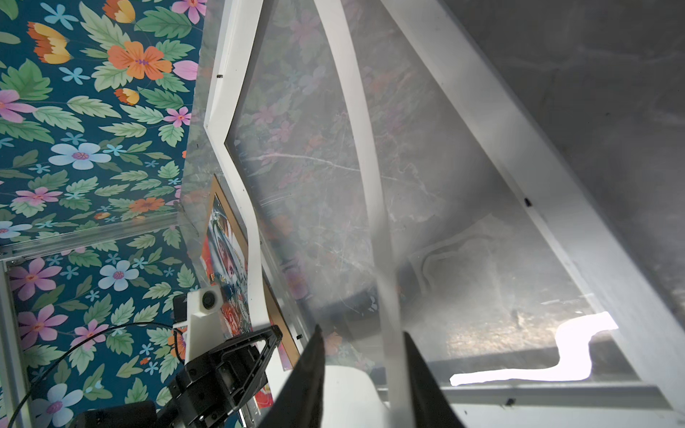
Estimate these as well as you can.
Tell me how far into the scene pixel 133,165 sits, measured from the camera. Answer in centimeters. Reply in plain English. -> I'd estimate 64.1 cm.
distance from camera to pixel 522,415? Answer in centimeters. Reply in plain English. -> The depth is 13.8 cm.
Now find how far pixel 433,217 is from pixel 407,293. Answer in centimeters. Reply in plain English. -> About 7.2 cm, straight-line.
